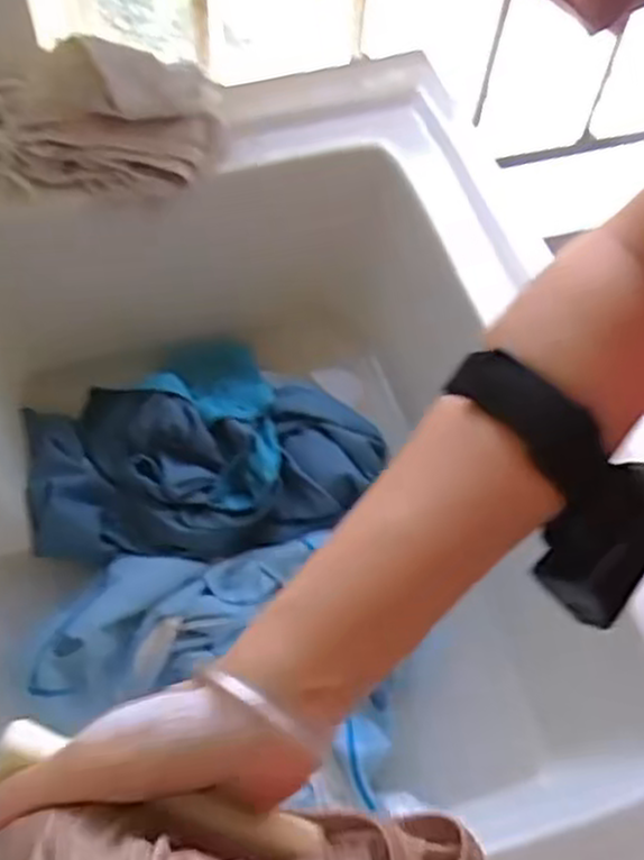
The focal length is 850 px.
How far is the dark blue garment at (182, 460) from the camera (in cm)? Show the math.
Endpoints: (28, 483), (387, 462)
True span ≈ 25.8 cm
Span in the image = √((387 − 28)² + (483 − 462)²) = 360 px
Depth = focal length × true span / span in the image = 850 × 25.8 / 360 = 60.9 cm
